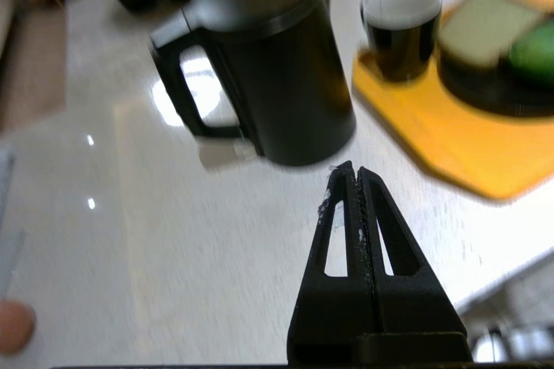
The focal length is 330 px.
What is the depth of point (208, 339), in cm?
33.2
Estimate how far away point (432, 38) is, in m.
0.422
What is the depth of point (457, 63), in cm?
44.7
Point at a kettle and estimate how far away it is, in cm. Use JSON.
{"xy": [273, 82], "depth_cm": 31.4}
